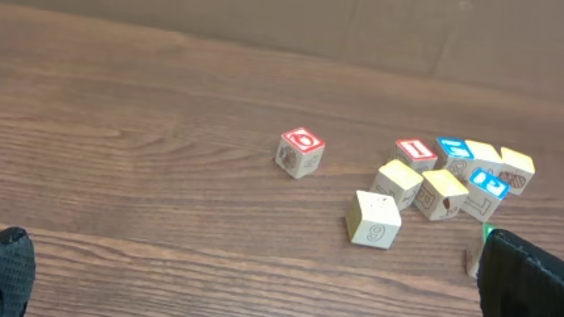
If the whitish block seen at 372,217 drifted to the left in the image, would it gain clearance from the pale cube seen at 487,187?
yes
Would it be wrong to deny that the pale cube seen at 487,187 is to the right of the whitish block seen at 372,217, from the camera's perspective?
yes
